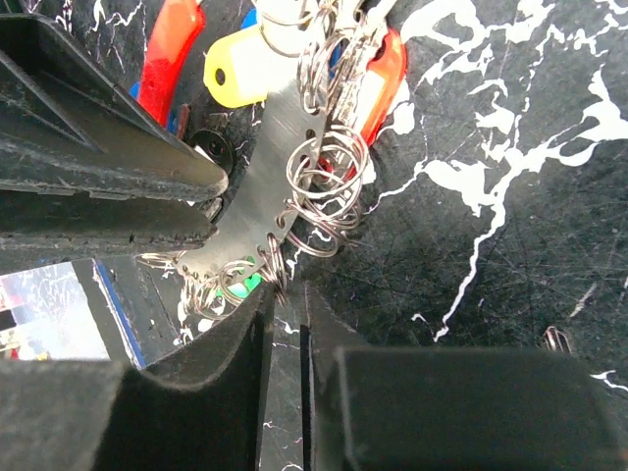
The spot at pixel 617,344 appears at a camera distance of 9.4cm.
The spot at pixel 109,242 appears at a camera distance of 12.6cm.
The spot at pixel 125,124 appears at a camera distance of 12.5cm.
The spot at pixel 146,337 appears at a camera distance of 28.0cm.
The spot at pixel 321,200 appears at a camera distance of 13.9cm.
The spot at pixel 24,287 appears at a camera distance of 52.7cm.
